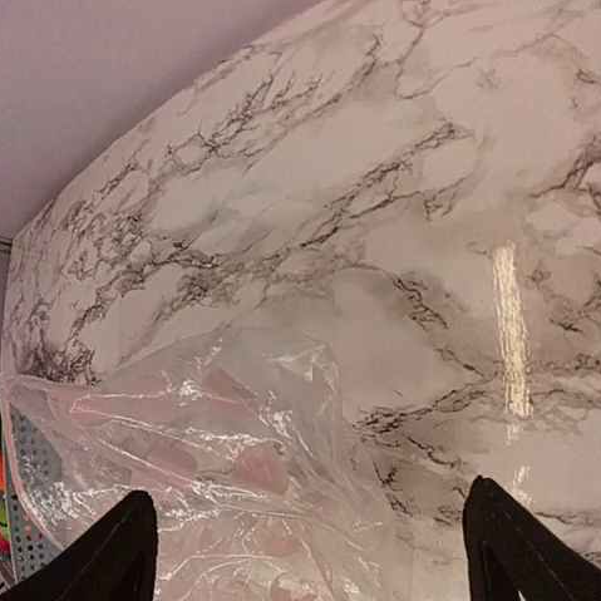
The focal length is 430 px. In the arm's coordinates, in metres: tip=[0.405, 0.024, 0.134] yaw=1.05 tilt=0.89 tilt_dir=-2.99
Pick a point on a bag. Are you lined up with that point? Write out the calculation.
Bag: at (225, 424)
Where the gripper would land if it went straight down: (469, 441)
Error right in the image ≈ -0.173 m
Error up in the image ≈ 0.002 m
Image right, in the arm's axes = (cos(yaw), sin(yaw)) = (cos(1.05), sin(1.05)) = (0.498, 0.867)
Image up, in the arm's axes = (-sin(yaw), cos(yaw)) = (-0.867, 0.498)
Move = error right × image right + error up × image up = -0.173 × (0.498, 0.867) + 0.002 × (-0.867, 0.498) = (-0.088, -0.149) m
Target = tip + move = (0.405, 0.024) + (-0.088, -0.149) = (0.317, -0.125) m
Length of the move = √((-0.088)² + (-0.149)²) = 0.173 m
Lined up (within 0.02 m)? 0.173 ≥ 0.02, so no
